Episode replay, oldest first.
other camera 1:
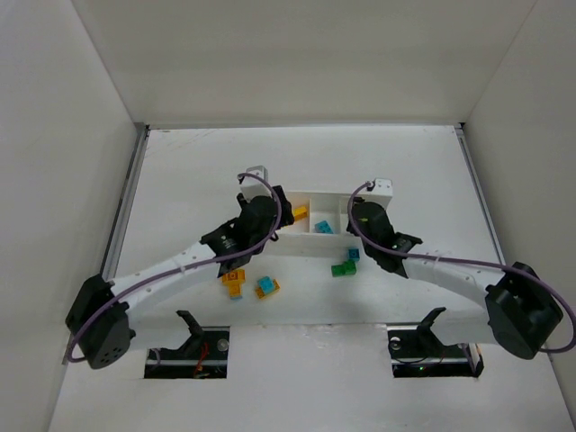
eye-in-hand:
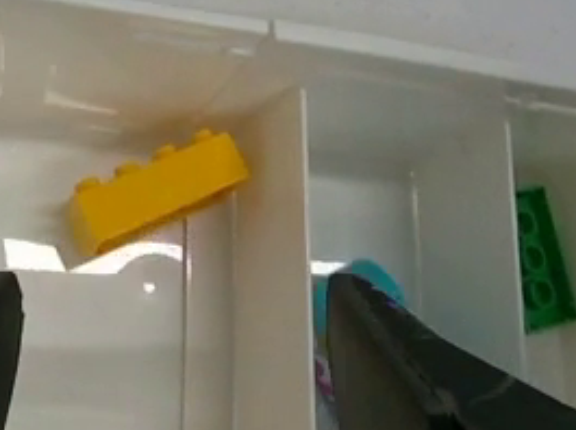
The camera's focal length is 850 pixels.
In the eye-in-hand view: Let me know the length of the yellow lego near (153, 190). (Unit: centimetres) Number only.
6.9
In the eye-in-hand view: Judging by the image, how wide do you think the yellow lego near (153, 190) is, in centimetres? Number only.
2.4
